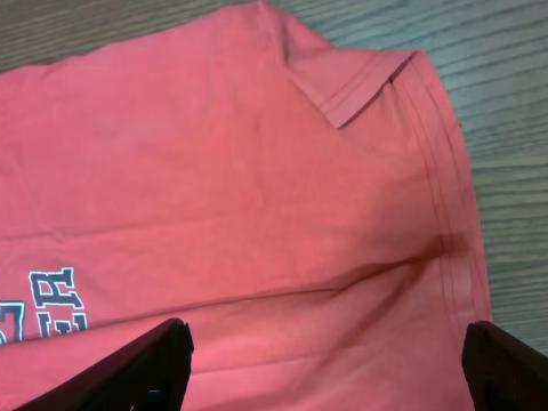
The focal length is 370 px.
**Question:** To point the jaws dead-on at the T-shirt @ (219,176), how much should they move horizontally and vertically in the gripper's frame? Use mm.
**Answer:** The gripper should go 84 mm left and 29 mm down.

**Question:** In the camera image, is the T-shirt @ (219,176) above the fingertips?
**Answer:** Yep.

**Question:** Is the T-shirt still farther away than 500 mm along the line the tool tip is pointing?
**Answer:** nope

